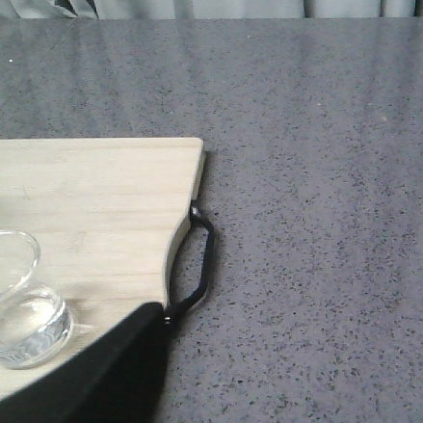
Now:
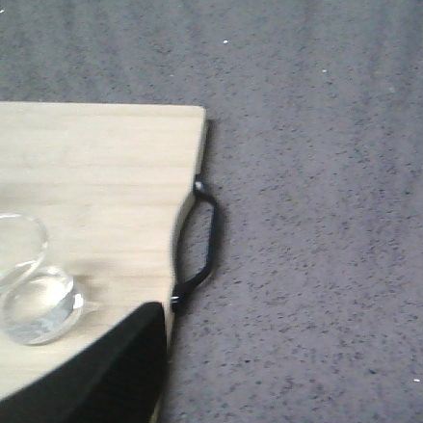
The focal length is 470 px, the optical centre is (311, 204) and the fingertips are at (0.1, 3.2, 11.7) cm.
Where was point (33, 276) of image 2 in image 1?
[24, 298]
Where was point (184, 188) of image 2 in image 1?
[180, 212]
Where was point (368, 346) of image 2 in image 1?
[365, 362]
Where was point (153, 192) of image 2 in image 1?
[149, 217]
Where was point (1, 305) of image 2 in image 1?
out of view
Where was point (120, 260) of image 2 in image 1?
[113, 283]
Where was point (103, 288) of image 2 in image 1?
[95, 311]
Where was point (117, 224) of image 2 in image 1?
[111, 249]
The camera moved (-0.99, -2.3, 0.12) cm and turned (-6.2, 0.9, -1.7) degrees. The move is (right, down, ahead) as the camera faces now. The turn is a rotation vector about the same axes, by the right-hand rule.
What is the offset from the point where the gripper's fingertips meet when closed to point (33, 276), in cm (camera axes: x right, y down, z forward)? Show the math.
In image 1: (24, 298)
Lens distortion: small
Without the rotation = (24, 298) rotated by (6.2, -0.9, 1.7) degrees = (16, 238)
Shift in y = 238 - 276 = -38 px
Pixels from centre = 238 - 204 = 34 px
Depth = (focal length × move down - pixels from centre × move ahead) / shift = (470 × (-2.3) - 34 × 0.12) / (-38) = (-1081 - 4.08) / (-38) = -1085.08 / (-38) = 28.6 cm
Right of the camera ≈ -16.7 cm
Down from the camera ≈ 4.3 cm
From the fingertips = (right, down, depth) - fingertips = (-16.7, 4.3, 28.6) - (0.1, 3.2, 11.7) = (-16.8, 1.1, 16.9) cm
Between the fingers? no
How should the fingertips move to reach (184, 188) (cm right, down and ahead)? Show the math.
In image 1: (180, 212)
Lens distortion: small
Without the rotation = (180, 212) rotated by (6.2, -0.9, 1.7) degrees = (172, 157)
Shift in y = 157 - 188 = -31 px
Pixels from centre = 157 - 204 = -47 px
Depth = (focal length × move down - pixels from centre × move ahead) / shift = (470 × (-2.3) - (-47) × 0.12) / (-31) = (-1081 - (-5.64)) / (-31) = -1075.36 / (-31) = 34.7 cm
Right of the camera = (x - centre x) × depth / focal length = (184 - 311) × 34.7 / 470 = -9.4 cm
Down from the camera = (y - centre y) × depth / focal length = (188 - 204) × 34.7 / 470 = -1.2 cm
From the fingertips = (right, down, depth) - fingertips = (-9.4, -1.2, 34.7) - (0.1, 3.2, 11.7) = (-9.5, -4.4, 23.0) cm
Between the fingers? no
